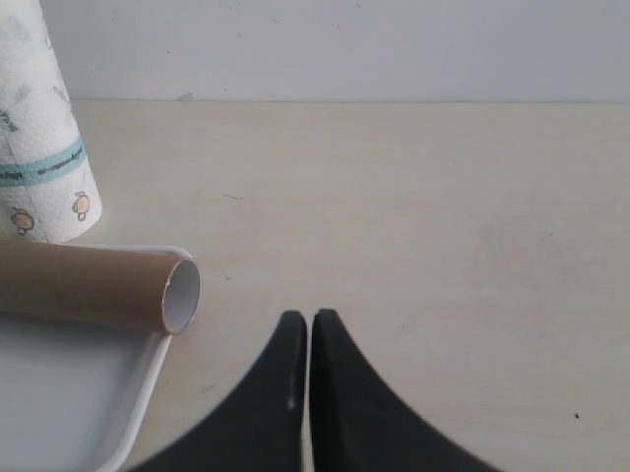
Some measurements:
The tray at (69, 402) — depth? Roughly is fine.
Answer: 0.30 m.
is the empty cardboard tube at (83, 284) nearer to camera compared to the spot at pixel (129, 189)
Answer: Yep.
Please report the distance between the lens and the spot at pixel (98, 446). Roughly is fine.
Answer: 0.28 m.
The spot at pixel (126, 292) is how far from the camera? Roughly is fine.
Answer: 0.30 m.
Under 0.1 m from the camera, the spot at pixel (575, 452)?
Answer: Nope.
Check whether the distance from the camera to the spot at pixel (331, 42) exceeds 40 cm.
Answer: Yep.
